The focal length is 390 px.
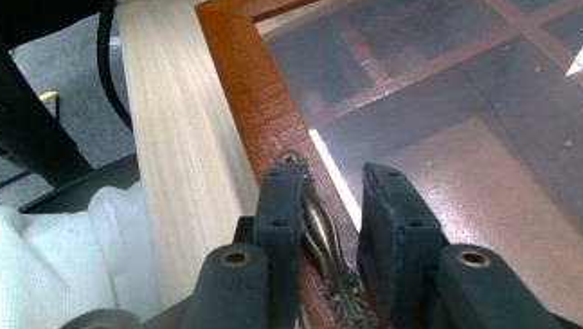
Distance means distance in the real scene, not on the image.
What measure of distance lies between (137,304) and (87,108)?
1.34m

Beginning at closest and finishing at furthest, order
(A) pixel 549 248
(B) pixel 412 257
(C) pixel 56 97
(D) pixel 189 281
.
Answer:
(B) pixel 412 257 → (A) pixel 549 248 → (D) pixel 189 281 → (C) pixel 56 97

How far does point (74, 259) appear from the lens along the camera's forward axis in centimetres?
30.1

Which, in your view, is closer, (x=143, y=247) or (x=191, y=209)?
(x=191, y=209)

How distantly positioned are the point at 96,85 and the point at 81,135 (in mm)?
228

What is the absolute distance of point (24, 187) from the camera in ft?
4.20

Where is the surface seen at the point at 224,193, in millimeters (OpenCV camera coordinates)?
(-39, 17, 229)

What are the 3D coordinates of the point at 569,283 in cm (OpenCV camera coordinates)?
(10.9, 4.7, 15.1)

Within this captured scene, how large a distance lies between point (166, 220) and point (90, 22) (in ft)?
5.87

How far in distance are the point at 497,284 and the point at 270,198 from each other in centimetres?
4.8

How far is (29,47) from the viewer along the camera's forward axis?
1.73m

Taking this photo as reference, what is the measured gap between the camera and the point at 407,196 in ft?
0.29

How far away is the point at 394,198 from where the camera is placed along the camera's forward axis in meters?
0.09

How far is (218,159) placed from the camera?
243mm

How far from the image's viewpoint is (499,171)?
0.18 metres

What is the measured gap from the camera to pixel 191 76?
0.943ft

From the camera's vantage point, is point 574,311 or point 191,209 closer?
point 574,311

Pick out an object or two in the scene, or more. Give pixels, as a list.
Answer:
- small brass handle [326, 236]
